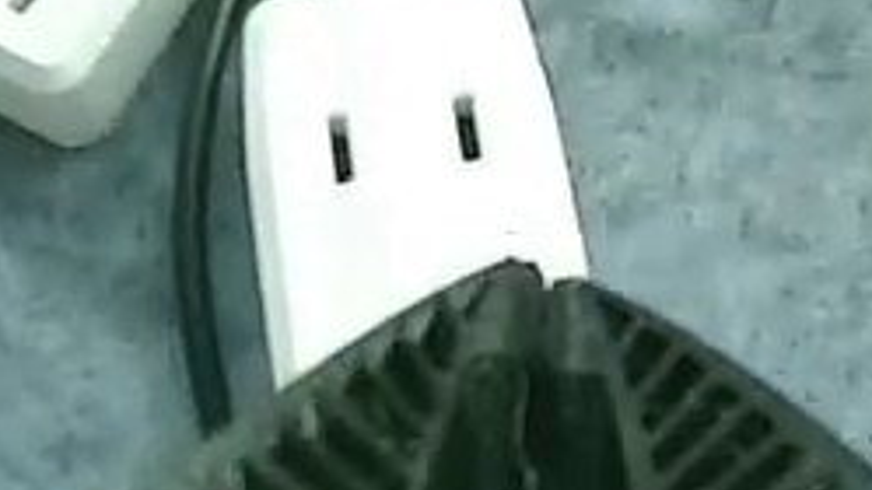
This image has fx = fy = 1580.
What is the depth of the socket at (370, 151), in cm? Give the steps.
Actual span: about 2.9 cm
Edge pixels: (246, 177), (555, 113)
Span in pixels = sqrt((555 - 246)^2 + (177 - 113)^2) = 316 px
Distance = focal length * actual span / span in pixels = 1580 * 2.9 / 316 = 14.5 cm
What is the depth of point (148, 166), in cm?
16.5
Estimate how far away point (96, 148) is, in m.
0.17
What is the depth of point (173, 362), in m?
0.16
